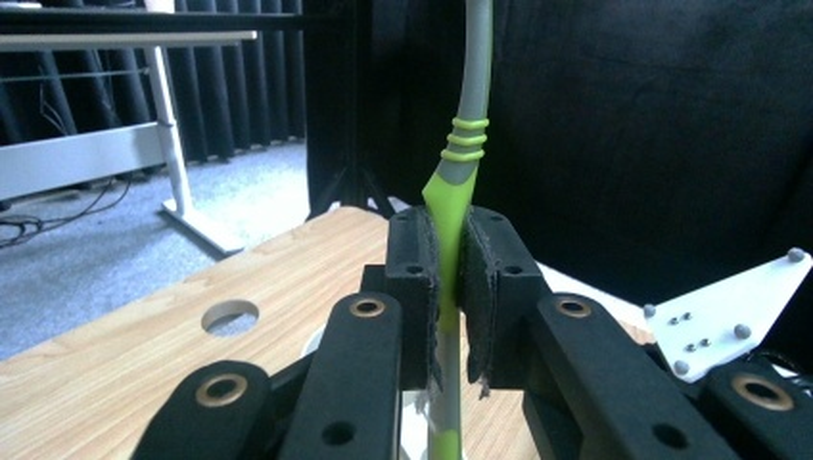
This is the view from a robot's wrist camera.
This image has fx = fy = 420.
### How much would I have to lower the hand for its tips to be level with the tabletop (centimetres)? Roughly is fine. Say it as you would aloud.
twenty-one centimetres

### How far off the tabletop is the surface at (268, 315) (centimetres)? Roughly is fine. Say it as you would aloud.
zero centimetres

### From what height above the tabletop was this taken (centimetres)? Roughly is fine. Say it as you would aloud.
twenty-seven centimetres

